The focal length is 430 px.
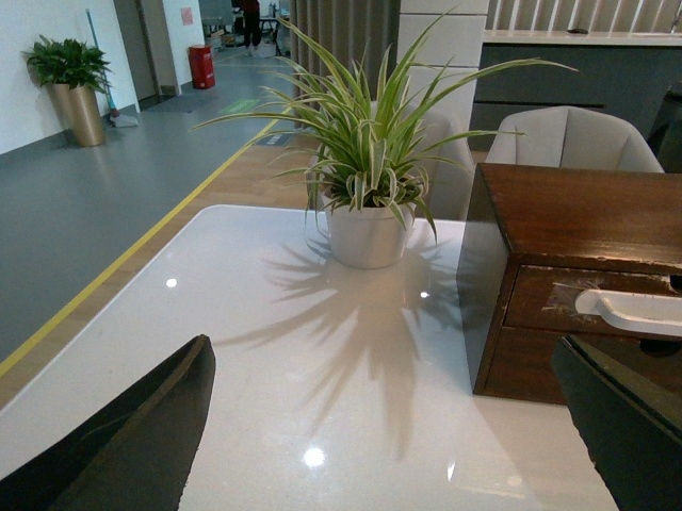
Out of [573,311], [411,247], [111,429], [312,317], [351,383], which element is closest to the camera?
[111,429]

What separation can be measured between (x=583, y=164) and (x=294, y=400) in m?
1.05

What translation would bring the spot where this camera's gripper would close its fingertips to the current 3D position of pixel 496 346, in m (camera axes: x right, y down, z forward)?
(0.160, 0.074, 0.361)

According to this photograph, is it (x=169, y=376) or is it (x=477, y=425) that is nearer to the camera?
(x=169, y=376)

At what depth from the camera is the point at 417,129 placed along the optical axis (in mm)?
731

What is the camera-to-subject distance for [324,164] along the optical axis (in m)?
0.66

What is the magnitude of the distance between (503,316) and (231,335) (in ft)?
1.23

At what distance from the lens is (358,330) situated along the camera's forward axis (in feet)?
2.06

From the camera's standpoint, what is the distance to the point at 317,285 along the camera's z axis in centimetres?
72.7

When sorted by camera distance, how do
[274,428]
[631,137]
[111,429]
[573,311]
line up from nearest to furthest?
1. [111,429]
2. [573,311]
3. [274,428]
4. [631,137]

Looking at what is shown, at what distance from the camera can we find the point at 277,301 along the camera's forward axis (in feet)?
2.26

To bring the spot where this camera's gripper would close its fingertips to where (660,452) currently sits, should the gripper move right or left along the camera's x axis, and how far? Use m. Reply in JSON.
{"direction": "right", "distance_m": 0.044}

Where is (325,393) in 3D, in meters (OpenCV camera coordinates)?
(-0.018, 0.163, 0.525)

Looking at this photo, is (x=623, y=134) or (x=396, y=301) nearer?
(x=396, y=301)

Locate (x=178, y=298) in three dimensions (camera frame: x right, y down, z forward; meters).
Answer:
(-0.265, 0.061, 0.694)

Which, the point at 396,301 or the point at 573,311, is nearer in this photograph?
the point at 573,311

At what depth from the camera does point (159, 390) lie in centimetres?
7.8

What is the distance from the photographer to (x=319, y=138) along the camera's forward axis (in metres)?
0.68

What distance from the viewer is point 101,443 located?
65 mm

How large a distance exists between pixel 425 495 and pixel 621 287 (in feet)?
0.90

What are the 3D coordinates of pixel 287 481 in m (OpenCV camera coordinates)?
(-0.054, 0.222, 0.426)

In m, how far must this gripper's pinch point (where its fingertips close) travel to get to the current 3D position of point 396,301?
0.59

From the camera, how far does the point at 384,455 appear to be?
1.483 feet

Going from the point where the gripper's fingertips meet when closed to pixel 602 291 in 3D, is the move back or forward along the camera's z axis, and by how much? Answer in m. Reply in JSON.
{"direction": "forward", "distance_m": 0.299}

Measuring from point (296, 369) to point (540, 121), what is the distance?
1003 millimetres

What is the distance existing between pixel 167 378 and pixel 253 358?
1.695ft

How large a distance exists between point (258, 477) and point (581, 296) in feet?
1.21
